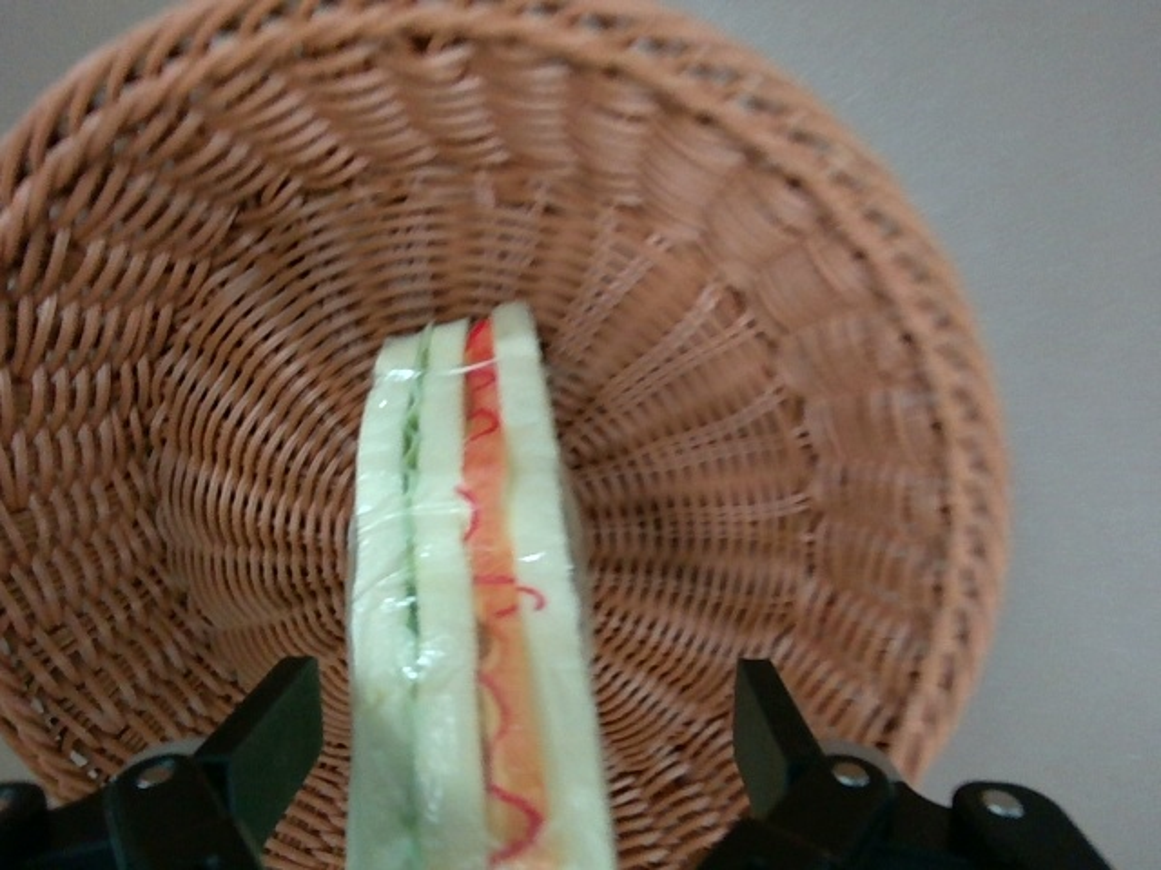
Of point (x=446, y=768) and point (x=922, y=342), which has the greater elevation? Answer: Point (x=446, y=768) is higher.
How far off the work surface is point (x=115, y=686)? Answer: Its height is 34 mm.
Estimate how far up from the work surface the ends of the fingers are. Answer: The drop is 79 mm.
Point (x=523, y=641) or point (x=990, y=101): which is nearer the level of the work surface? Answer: Point (x=990, y=101) is lower.
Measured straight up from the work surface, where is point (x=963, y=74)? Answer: It's 0 mm up.
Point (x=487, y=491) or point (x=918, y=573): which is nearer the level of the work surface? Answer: It's point (x=918, y=573).
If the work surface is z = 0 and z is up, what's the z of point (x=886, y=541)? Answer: Its height is 31 mm.
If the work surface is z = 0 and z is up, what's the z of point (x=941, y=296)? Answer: Its height is 49 mm.
